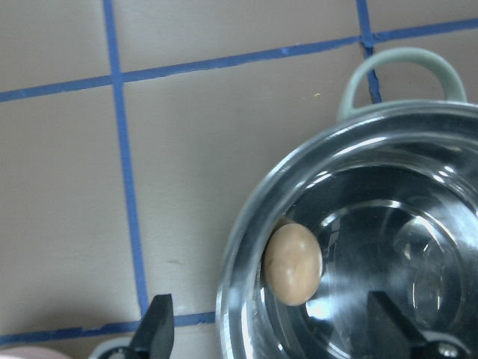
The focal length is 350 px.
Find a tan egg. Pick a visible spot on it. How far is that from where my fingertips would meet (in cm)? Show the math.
Where the fingertips would meet: at (267, 304), depth ~ 16.0 cm
Tan egg: at (293, 256), depth ~ 25.8 cm
Forward = object depth - fingertip depth = 25.8 - 16.0 = 9.8 cm
Right of the fingertips ~ 2.6 cm
Down from the fingertips ~ -0.1 cm
Distance = sqrt(forward**2 + right**2 + down**2) = sqrt(9.8**2 + 2.6**2 + (-0.1)**2) = 10.1 cm
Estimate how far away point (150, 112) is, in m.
0.34
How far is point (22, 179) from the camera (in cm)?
34.4
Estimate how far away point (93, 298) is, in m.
0.33
